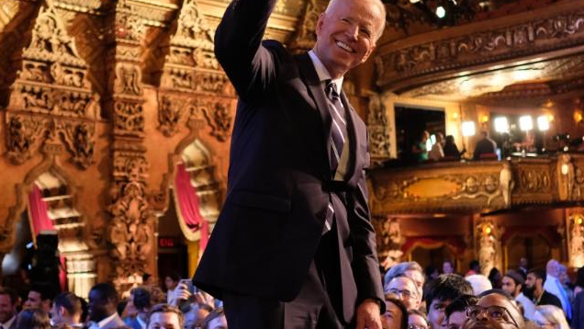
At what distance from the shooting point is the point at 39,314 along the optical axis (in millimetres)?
6052

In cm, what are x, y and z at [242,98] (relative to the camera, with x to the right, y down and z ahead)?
(-13, -18, 253)

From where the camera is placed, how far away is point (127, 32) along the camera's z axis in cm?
1365

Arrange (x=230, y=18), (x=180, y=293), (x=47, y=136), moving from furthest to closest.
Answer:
(x=47, y=136), (x=180, y=293), (x=230, y=18)

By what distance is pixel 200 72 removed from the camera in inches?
572

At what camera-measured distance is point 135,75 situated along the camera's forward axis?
13.7 m

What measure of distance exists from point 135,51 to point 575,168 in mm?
8592

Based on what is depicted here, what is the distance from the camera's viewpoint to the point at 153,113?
14.1m

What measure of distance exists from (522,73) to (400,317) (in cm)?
1374

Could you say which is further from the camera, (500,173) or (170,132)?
(500,173)

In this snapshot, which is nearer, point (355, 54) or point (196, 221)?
point (355, 54)

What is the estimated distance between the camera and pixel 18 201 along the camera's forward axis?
1257 centimetres

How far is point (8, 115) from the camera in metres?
12.4

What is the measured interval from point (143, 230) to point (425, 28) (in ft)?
25.7

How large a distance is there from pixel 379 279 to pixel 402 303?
8.09 feet

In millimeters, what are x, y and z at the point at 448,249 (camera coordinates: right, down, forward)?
(3234, 1754, 19499)

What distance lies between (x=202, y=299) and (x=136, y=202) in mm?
7500

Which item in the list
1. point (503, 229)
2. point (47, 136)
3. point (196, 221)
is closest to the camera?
point (47, 136)

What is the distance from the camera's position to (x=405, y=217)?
19.4m

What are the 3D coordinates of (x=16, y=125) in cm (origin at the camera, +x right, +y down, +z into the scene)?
(-362, -51, 1248)

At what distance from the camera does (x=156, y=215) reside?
14077 millimetres

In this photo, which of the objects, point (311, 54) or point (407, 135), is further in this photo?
point (407, 135)

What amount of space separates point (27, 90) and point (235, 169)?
35.1 ft
